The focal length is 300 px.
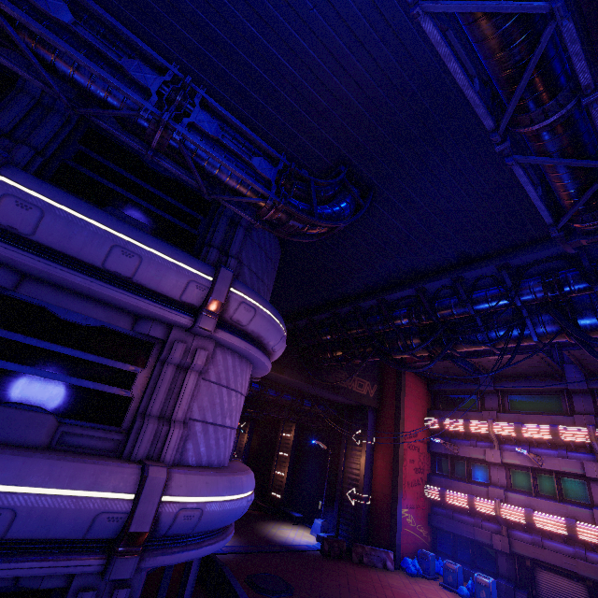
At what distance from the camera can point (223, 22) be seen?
5.88 m

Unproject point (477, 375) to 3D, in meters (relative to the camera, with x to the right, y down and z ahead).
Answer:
(6.72, 2.86, 11.23)

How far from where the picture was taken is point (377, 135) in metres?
7.35

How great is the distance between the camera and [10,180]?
5508 mm

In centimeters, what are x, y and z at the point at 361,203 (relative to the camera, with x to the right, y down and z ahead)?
(172, -265, 826)

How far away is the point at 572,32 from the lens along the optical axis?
10.4 feet

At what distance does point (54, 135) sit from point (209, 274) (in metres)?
4.68

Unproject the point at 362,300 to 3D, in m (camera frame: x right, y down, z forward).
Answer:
(3.09, 0.07, 14.66)

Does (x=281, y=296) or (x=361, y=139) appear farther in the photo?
(x=281, y=296)

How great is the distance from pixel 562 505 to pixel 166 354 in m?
22.6

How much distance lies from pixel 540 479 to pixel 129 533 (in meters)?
23.0

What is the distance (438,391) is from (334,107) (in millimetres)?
24271

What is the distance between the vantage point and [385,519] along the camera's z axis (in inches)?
782

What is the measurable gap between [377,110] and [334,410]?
2357 cm

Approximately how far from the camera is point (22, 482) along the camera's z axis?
470 cm

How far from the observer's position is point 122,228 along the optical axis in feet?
21.4

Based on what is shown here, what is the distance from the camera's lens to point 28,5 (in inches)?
171

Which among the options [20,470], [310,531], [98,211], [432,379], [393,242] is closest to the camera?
[20,470]

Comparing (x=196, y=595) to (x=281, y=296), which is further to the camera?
(x=281, y=296)

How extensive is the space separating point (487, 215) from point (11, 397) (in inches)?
487

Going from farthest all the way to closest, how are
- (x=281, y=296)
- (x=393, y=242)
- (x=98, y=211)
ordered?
(x=281, y=296), (x=393, y=242), (x=98, y=211)

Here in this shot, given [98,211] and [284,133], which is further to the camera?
[284,133]

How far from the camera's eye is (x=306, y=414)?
25156 millimetres
